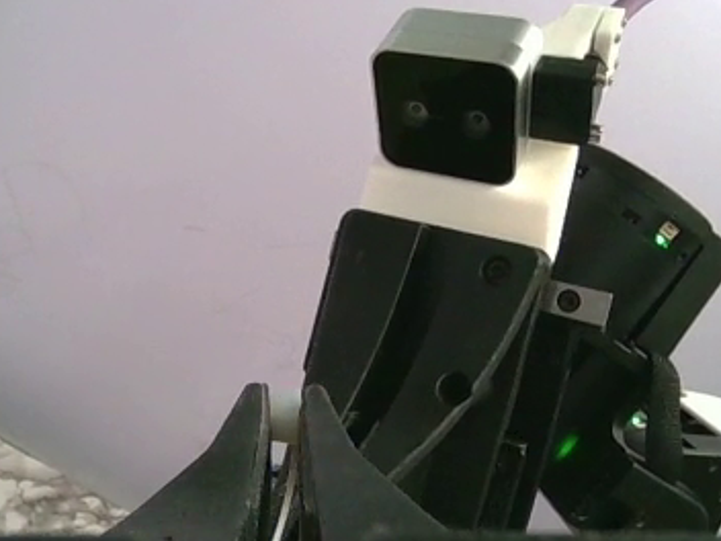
(1) From the viewpoint of this shot, is point x=123, y=11 under 40 in away?
A: No B: Yes
Solution: B
(2) From the viewpoint of this shot, is point x=209, y=437 under 70 in away?
A: Yes B: No
Solution: A
(3) From the viewpoint of this shot, is point x=549, y=357 under 4 in away?
A: Yes B: No
Solution: B
(4) From the viewpoint of this shot, is point x=87, y=478 under 23 in away?
A: Yes B: No
Solution: B
(5) From the viewpoint of this shot, is point x=357, y=404 under 11 in away?
A: Yes B: No
Solution: A
(6) From the viewpoint of this shot, is point x=3, y=421 under 69 in away?
A: No B: Yes
Solution: B
(7) What distance separates point x=328, y=365 from the camera?
A: 3.5 in B: 8.1 in C: 5.4 in
Solution: B
